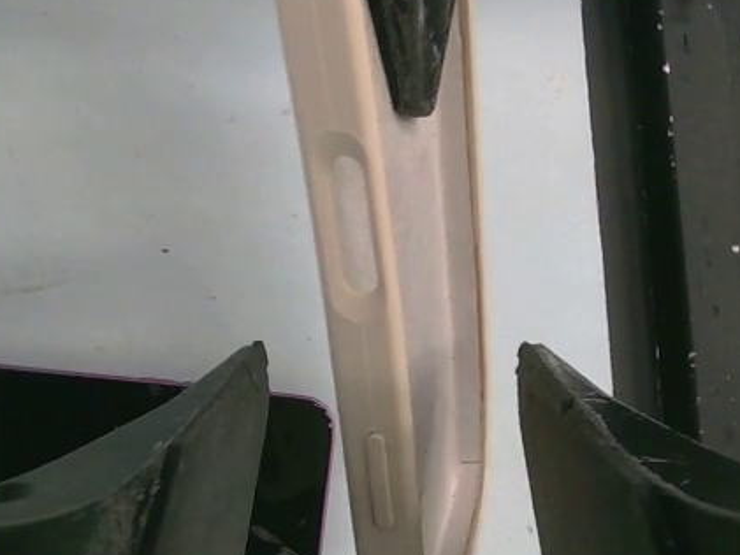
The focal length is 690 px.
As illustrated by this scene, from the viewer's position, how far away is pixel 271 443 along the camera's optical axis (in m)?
0.239

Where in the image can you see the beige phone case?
[399,288]

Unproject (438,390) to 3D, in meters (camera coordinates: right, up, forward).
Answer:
(0.014, -0.024, 0.144)

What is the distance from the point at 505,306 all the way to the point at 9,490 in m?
0.222

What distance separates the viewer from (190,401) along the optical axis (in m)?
0.111

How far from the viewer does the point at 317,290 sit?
257 mm

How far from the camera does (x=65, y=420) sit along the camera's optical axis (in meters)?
0.223

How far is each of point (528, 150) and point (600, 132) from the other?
4.0 cm

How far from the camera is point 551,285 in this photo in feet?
0.937

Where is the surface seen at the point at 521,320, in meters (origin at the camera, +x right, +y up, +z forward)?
(0.062, -0.018, 0.279)

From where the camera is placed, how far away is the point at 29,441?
0.219 meters

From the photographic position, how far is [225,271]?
0.249 m

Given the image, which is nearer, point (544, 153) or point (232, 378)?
point (232, 378)

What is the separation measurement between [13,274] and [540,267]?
19.6cm

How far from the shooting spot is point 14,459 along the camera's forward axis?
0.714 ft

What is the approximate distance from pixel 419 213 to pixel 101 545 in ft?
0.263

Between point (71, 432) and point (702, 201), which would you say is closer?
point (71, 432)

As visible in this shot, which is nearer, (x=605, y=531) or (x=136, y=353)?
(x=605, y=531)
